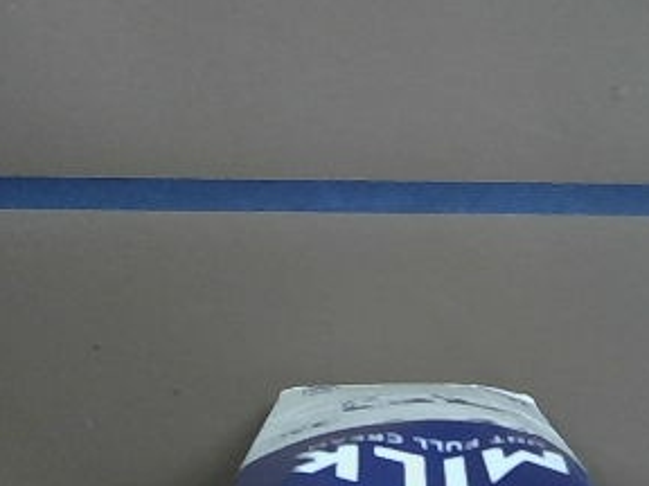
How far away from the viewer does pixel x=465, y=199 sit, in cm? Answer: 31.6 cm.
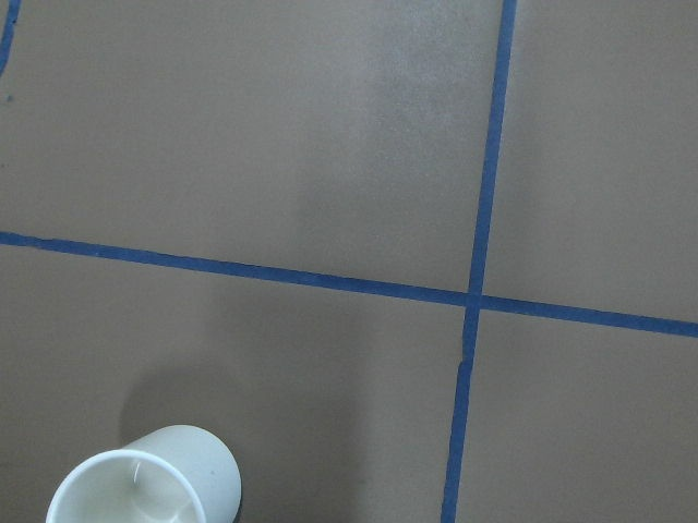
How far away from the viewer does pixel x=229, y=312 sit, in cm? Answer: 37.7 cm.
